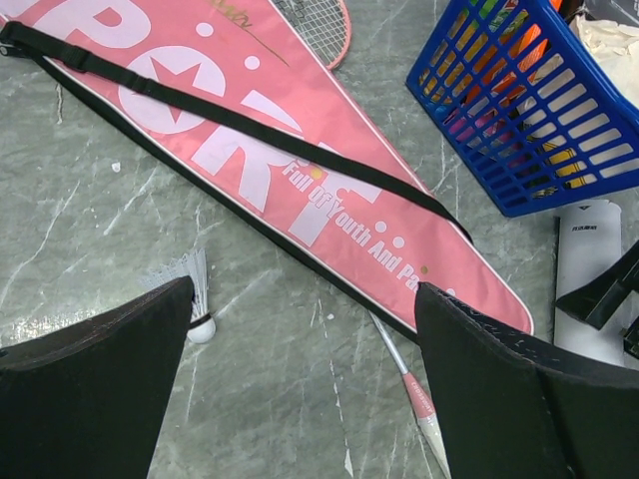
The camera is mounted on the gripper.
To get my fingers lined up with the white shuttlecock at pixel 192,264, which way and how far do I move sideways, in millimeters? left 112 millimeters
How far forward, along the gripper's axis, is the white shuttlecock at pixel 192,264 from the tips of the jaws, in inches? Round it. 5 inches
